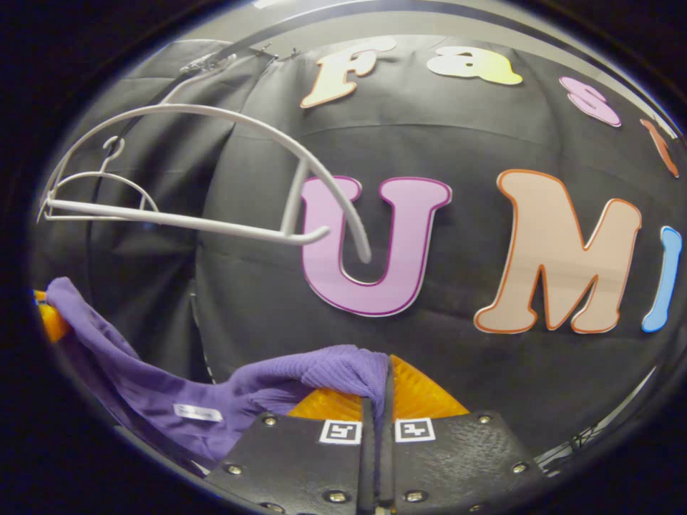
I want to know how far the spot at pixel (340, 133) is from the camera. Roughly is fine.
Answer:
about 427 mm
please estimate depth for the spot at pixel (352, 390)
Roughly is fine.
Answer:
about 89 mm
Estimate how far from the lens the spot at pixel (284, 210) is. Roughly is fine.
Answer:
about 488 mm
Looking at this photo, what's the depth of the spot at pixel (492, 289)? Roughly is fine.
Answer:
about 304 mm
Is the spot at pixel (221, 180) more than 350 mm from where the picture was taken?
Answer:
yes
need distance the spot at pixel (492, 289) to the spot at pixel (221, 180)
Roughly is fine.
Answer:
about 712 mm
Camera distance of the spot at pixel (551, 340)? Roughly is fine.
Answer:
about 253 mm
